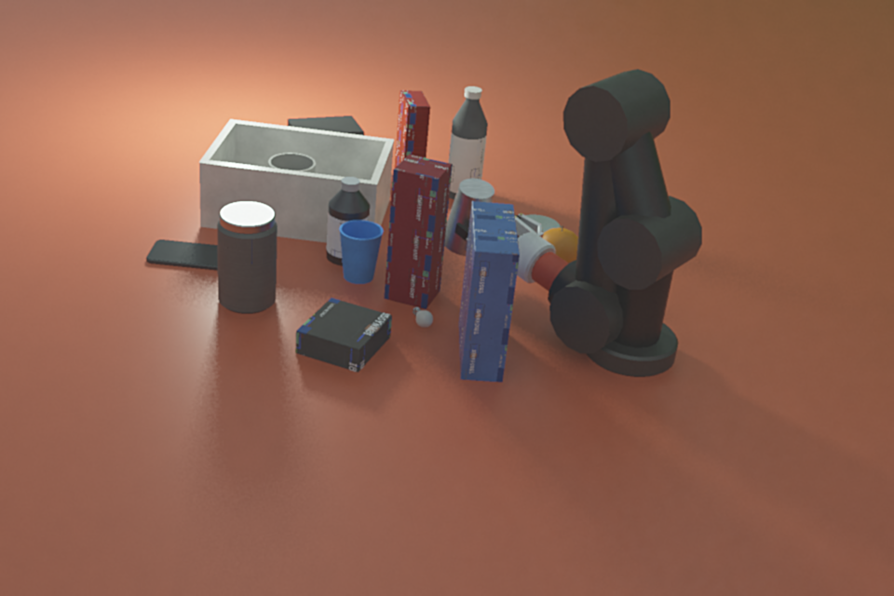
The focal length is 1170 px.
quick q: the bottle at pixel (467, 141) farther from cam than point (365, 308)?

Yes.

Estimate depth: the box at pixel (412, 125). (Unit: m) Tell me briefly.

Roughly 2.14 m from the viewpoint.

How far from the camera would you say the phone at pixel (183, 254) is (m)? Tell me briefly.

Depth: 1.91 m.

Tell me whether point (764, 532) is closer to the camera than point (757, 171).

Yes.

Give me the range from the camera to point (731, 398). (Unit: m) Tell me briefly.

The depth is 1.70 m.

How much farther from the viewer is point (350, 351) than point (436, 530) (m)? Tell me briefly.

Approximately 0.26 m.

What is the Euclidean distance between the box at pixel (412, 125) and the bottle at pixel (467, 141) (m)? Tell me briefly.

Looks like 0.11 m.

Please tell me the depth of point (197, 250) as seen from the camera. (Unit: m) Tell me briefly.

That's 1.92 m.

